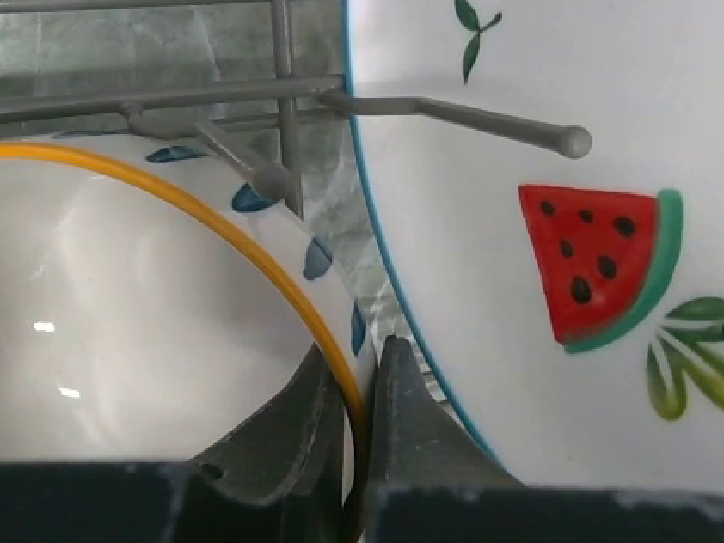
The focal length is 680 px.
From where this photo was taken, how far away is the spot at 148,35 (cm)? 18.0
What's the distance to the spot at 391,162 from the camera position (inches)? 6.1
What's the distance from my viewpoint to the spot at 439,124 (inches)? 5.9
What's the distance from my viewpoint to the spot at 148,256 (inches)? 5.8
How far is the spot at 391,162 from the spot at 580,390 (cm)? 6.6
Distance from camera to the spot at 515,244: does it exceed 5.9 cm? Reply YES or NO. YES
